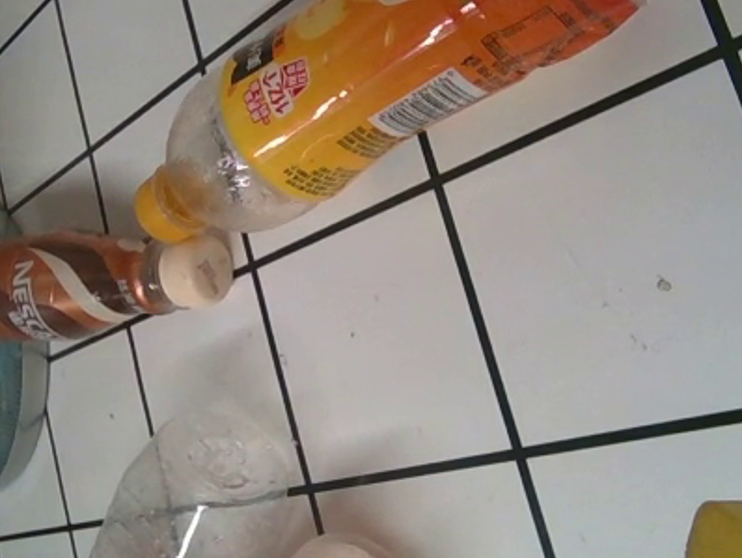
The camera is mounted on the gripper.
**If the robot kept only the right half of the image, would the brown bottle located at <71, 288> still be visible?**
no

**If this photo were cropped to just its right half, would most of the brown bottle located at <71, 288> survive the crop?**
no

